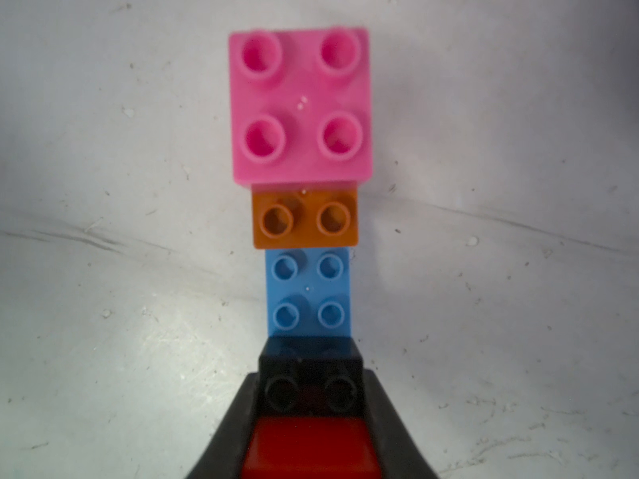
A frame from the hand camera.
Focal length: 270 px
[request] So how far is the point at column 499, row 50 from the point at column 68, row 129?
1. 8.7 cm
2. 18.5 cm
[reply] 2. 18.5 cm
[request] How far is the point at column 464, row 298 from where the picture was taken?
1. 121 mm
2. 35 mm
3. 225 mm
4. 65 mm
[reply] 1. 121 mm
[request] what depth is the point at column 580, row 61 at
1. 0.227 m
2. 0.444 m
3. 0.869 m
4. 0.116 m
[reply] 4. 0.116 m
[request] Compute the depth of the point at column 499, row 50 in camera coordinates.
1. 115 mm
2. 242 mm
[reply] 1. 115 mm
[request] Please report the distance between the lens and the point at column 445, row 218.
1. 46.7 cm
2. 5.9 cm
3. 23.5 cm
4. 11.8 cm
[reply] 4. 11.8 cm
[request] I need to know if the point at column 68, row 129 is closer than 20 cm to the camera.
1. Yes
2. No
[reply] 1. Yes
